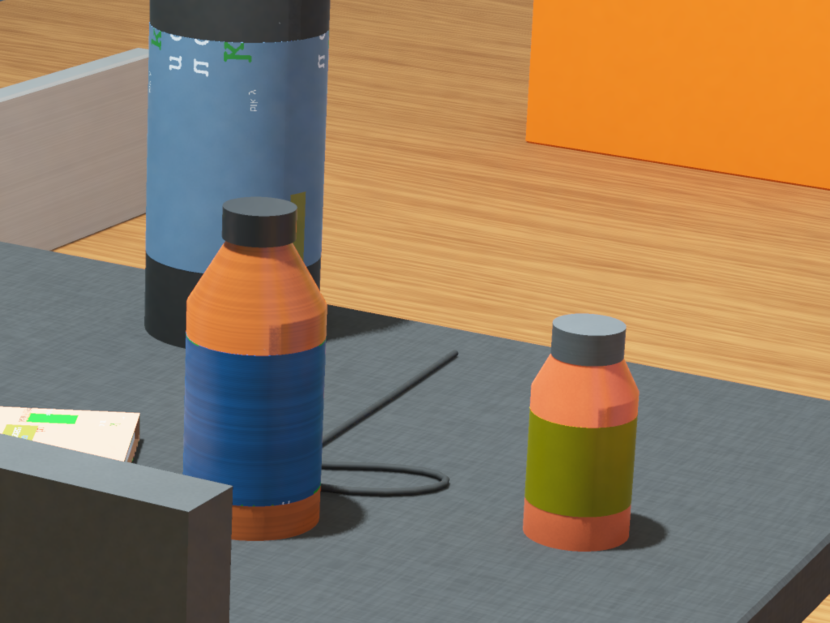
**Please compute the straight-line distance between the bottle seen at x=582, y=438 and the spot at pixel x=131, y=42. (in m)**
4.07m

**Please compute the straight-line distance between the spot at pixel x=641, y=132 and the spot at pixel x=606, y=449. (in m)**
3.29m

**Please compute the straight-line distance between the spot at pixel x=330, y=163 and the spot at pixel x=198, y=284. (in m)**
3.18m

